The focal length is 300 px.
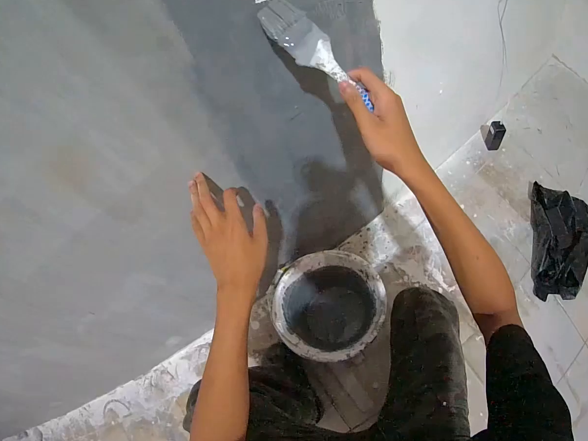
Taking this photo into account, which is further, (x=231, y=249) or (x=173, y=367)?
(x=173, y=367)

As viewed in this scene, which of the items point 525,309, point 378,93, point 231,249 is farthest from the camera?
point 525,309

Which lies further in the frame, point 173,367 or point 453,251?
point 173,367

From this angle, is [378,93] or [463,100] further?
[463,100]

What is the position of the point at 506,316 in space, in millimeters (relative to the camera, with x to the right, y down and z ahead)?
(276, 123, 300)

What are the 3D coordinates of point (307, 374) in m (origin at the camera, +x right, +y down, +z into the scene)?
(0.047, 0.451, 0.799)

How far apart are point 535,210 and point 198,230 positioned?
3.479 ft

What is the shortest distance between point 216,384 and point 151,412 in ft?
2.539

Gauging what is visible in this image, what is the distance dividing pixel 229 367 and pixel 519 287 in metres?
0.916

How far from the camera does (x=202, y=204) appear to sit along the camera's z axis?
1.400ft

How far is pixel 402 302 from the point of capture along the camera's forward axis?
0.667 m

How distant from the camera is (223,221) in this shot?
16.61 inches

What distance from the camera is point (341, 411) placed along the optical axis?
2.442ft

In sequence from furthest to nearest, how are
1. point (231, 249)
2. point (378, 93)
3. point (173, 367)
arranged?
point (173, 367), point (231, 249), point (378, 93)

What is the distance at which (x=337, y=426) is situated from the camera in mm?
723

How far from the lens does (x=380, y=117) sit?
322mm

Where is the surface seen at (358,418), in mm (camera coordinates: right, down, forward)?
(204, 586, 737)

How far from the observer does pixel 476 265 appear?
32.7cm

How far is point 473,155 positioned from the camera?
96.5 centimetres

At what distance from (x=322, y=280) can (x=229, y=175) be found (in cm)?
58.8

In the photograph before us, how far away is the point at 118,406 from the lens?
2.710 feet

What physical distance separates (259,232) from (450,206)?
0.270m

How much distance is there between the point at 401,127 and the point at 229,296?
1.011 ft
